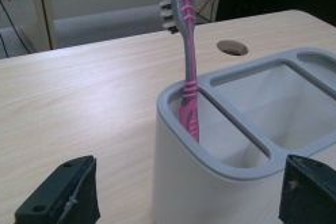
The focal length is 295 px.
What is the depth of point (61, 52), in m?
0.394
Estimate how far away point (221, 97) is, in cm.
17.0
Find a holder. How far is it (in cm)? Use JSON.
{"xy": [252, 177], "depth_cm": 13.1}
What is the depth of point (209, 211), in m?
0.157
